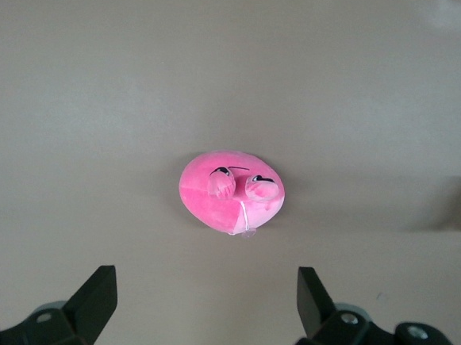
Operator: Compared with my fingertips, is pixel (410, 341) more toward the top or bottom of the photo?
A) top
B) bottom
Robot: B) bottom
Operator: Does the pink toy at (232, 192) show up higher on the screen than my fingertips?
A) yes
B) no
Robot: A) yes
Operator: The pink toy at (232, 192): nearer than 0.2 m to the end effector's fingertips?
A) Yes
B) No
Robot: B) No
